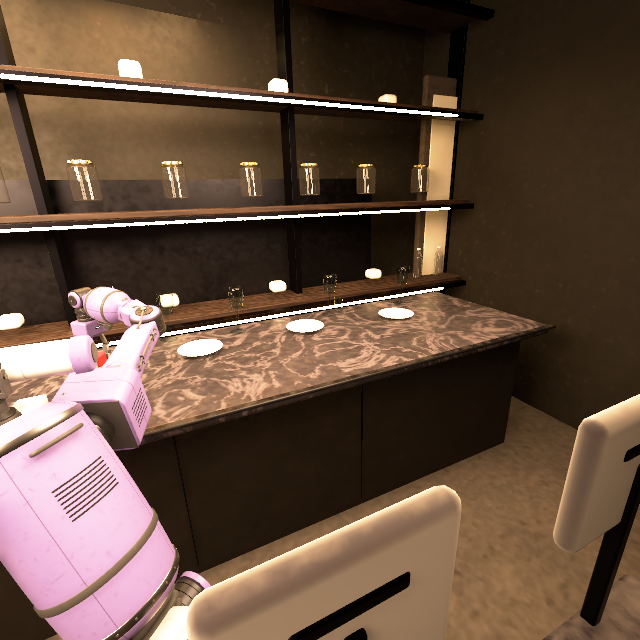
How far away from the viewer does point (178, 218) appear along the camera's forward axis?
2.173 metres

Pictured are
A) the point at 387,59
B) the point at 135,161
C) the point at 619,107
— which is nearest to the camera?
the point at 619,107

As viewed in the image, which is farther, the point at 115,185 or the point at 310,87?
the point at 310,87

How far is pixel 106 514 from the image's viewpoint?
65.0 cm

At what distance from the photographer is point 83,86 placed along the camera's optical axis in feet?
5.960

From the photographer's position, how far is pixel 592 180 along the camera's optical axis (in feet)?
7.555

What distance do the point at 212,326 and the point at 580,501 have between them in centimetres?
216.1

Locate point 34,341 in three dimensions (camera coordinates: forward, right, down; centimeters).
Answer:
(208.4, -167.6, 12.6)

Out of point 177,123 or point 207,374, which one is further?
point 177,123

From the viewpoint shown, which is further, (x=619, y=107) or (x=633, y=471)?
(x=619, y=107)

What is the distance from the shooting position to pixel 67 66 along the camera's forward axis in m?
2.349

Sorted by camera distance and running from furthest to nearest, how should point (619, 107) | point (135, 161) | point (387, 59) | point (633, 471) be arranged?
point (387, 59), point (135, 161), point (619, 107), point (633, 471)

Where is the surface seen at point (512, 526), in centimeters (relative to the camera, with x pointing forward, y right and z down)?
(190.1, 103.1, 110.6)

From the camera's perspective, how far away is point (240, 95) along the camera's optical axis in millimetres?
2113

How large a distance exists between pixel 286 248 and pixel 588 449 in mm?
2582

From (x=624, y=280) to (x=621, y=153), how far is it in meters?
0.768

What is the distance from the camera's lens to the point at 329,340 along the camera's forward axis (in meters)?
2.064

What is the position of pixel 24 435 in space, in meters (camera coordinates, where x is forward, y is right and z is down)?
(0.602, -0.501, 0.196)

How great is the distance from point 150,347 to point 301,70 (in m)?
2.896

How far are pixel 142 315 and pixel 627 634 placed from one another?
1.548m

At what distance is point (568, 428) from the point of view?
2.674 m

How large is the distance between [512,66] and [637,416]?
2.983 m

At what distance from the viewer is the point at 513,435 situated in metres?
2.615
